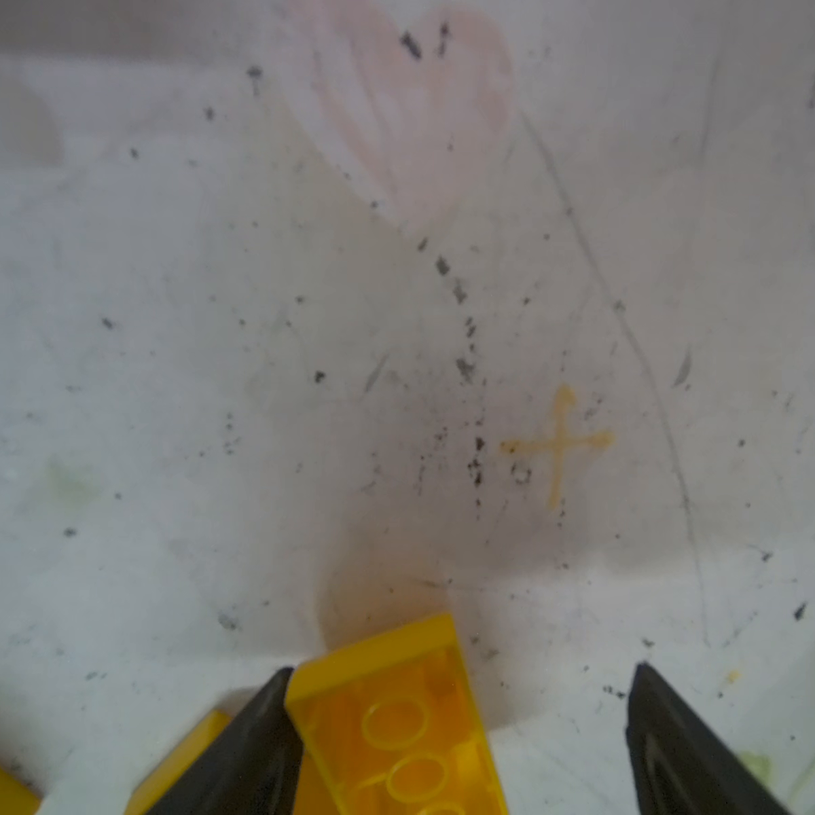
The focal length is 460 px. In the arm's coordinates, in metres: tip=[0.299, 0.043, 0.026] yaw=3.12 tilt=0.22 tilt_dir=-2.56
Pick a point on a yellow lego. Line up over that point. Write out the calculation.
Yellow lego: at (379, 703)
Going straight down, the gripper lands at: (469, 683)
Gap right in the image ≈ -0.017 m
Gap up in the image ≈ 0.007 m (measured parallel to the ground, though from here the point appears below the landing spot)
Image right, in the arm's axes = (cos(yaw), sin(yaw)) = (cos(3.12), sin(3.12)) = (-1.000, 0.022)
Image up, in the arm's axes = (-sin(yaw), cos(yaw)) = (-0.022, -1.000)
Move = gap right × image right + gap up × image up = -0.017 × (-1.000, 0.022) + 0.007 × (-0.022, -1.000) = (0.017, -0.007) m
New position = tip + move = (0.299, 0.043) + (0.017, -0.007) = (0.316, 0.036) m
Distance to move = √(0.017² + (-0.007)²) = 0.018 m
Already lined up (within 0.02 m)? 0.018 < 0.02, so yes
